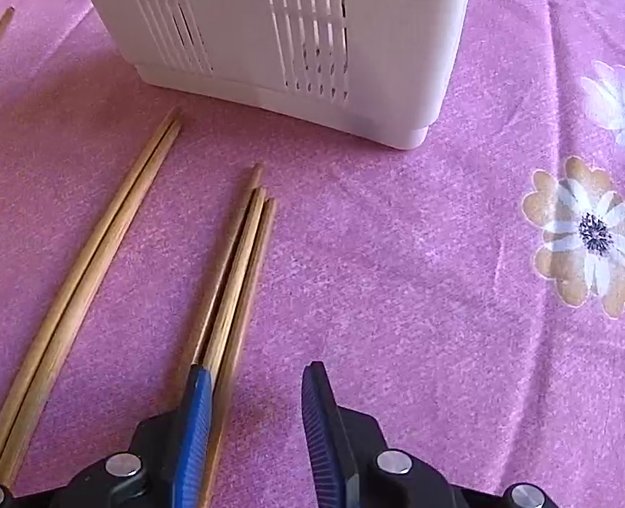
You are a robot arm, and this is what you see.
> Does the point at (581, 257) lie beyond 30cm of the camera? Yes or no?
No.
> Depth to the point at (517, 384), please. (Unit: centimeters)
Approx. 13.3cm.
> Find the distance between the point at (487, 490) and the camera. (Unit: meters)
Approx. 0.120m.
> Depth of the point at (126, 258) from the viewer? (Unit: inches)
Approx. 6.2in.
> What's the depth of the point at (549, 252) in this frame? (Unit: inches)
Approx. 5.9in.
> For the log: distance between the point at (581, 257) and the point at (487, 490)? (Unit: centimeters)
Approx. 8.9cm.
